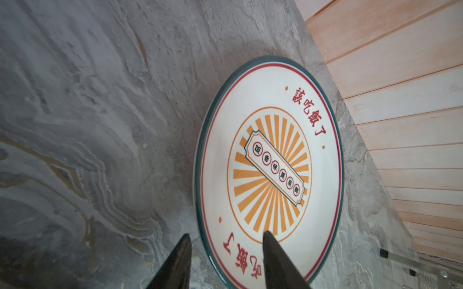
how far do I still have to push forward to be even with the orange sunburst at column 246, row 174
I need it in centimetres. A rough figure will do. Approximately 6 centimetres
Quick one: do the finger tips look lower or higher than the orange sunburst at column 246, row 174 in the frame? Lower
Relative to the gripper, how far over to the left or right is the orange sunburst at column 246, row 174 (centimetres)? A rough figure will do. Right 2 centimetres
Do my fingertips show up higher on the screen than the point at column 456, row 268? Yes
